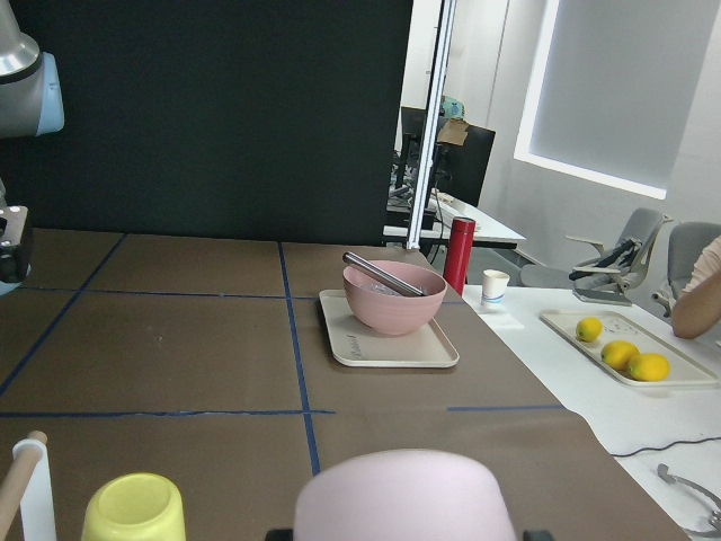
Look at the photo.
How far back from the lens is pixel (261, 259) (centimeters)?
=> 129 cm
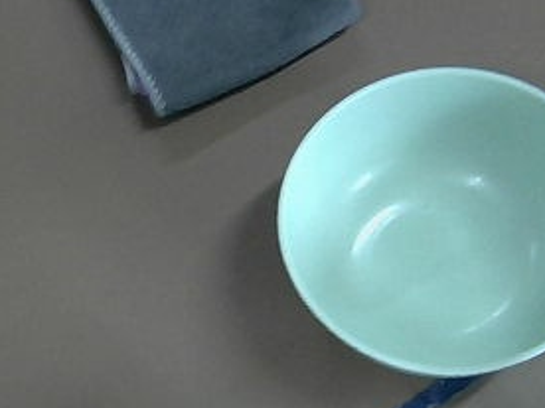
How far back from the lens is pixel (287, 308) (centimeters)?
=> 45 cm
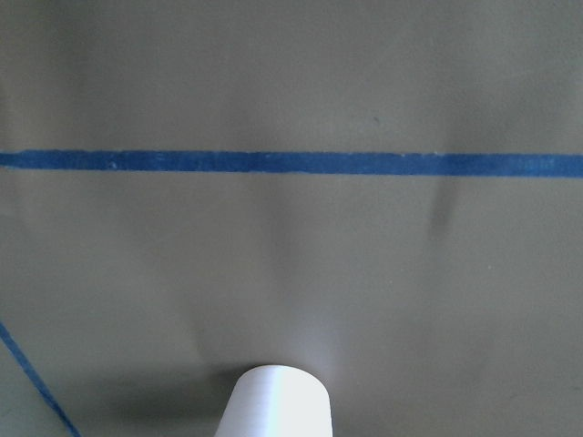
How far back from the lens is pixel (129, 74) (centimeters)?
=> 15 cm
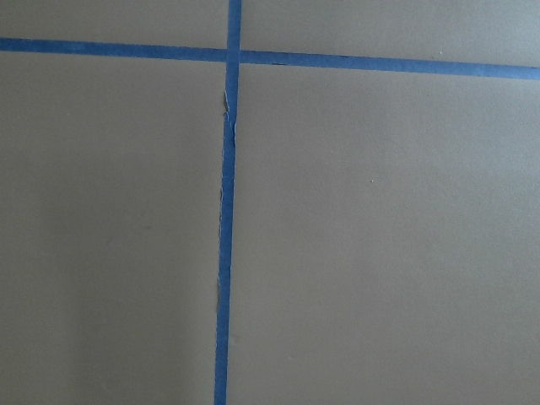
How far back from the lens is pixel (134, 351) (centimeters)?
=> 32 cm
